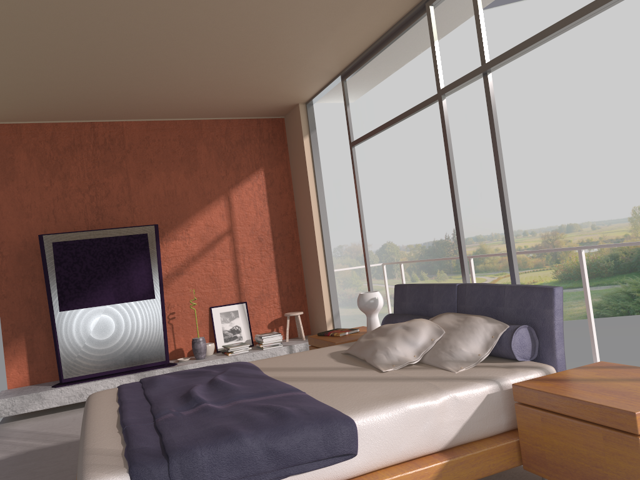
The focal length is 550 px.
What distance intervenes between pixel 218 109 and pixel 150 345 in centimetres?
285

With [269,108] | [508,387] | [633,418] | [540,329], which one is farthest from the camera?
[269,108]

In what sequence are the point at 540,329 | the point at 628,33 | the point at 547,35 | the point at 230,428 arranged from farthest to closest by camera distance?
1. the point at 628,33
2. the point at 547,35
3. the point at 540,329
4. the point at 230,428

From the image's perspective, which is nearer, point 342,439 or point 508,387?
point 342,439

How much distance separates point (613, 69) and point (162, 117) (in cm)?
1995

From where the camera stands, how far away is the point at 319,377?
10.3 ft

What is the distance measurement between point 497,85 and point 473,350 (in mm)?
21340

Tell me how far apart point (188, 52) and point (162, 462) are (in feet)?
12.3

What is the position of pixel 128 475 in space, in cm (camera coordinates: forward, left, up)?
(200, 69, -85)

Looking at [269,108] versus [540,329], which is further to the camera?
[269,108]

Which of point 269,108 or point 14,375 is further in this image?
point 269,108

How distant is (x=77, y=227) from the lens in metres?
6.28

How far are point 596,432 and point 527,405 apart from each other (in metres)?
0.38

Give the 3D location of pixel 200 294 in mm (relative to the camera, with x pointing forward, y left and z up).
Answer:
(6737, 1447, -657)

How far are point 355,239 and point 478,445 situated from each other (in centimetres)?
2150

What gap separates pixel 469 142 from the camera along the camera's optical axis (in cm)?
2253

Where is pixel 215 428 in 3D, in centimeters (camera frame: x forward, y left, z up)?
(226, 42, -77)

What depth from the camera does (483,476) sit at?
2.46 m

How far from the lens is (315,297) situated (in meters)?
6.93

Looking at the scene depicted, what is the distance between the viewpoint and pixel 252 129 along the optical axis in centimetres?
714

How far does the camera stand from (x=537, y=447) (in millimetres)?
2406

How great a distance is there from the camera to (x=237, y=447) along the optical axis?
2.10 m

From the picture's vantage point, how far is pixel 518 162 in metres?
22.0
